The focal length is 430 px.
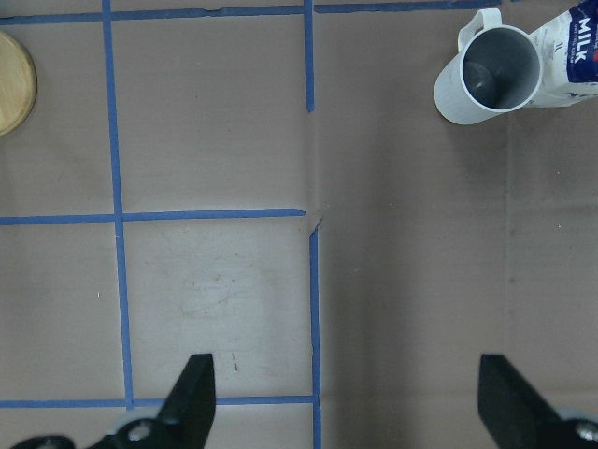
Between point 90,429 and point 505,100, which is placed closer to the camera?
point 505,100

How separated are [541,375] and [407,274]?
21.3 centimetres

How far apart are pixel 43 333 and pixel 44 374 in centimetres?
5.4

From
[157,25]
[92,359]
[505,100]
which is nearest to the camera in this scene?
[505,100]

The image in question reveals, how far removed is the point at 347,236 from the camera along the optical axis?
0.53 m

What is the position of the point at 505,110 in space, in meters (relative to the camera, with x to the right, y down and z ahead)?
(0.197, -0.111, 0.419)

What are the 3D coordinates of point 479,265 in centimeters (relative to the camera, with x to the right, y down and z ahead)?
(21.9, 4.8, 53.4)

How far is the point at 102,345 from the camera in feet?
1.80

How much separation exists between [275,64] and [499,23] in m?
0.24

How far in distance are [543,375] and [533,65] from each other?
0.37 metres

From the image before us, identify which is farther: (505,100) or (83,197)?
(83,197)

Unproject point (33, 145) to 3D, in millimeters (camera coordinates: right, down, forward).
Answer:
(-328, -99, 529)

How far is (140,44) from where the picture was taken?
0.52 meters

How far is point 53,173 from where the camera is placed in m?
0.53

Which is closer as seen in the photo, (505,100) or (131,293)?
(505,100)

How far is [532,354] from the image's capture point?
54.1 centimetres

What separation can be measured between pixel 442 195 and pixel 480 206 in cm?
4.8

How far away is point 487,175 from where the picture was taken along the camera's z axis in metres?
0.53

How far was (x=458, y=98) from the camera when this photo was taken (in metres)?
0.45

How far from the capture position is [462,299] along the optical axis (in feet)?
1.76

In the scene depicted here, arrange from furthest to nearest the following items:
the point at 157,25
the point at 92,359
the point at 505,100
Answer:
1. the point at 92,359
2. the point at 157,25
3. the point at 505,100

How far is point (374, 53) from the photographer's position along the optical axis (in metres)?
0.52

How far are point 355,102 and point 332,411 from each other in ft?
1.26
